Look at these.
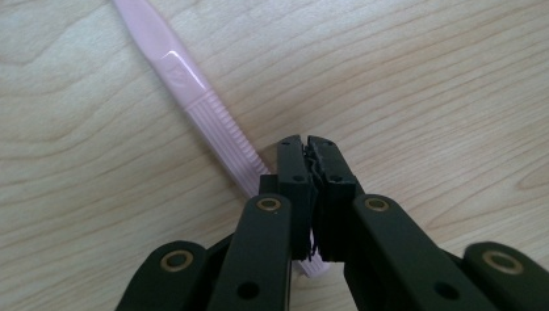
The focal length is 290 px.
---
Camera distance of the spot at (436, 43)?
113 millimeters

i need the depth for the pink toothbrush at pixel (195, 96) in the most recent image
97 millimeters

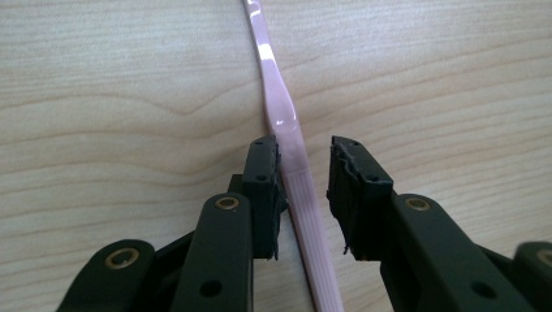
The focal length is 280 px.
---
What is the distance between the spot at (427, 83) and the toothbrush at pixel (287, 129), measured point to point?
69 millimeters

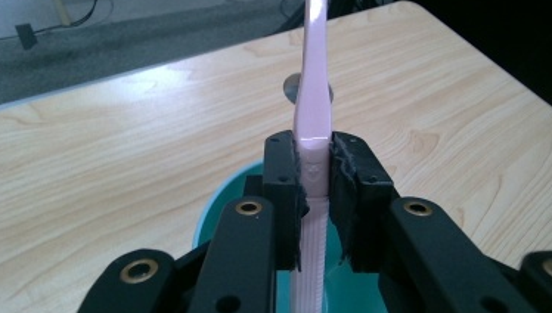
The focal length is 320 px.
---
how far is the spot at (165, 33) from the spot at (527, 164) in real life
1278 millimeters

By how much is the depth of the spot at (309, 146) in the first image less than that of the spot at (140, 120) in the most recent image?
151 millimeters

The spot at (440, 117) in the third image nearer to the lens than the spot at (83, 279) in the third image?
no

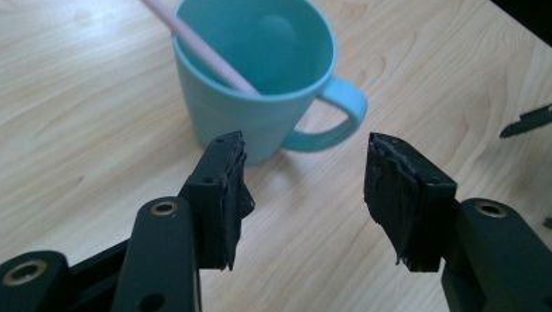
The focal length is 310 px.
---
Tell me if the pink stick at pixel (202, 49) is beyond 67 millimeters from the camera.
yes

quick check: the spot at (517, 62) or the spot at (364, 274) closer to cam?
the spot at (364, 274)

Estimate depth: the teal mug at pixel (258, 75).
234 millimeters

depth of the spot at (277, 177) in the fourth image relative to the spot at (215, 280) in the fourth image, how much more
38 millimeters

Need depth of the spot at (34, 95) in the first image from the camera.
91 millimeters

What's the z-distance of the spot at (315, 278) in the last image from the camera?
211 millimeters

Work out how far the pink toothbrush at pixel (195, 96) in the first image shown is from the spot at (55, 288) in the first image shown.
88 millimeters

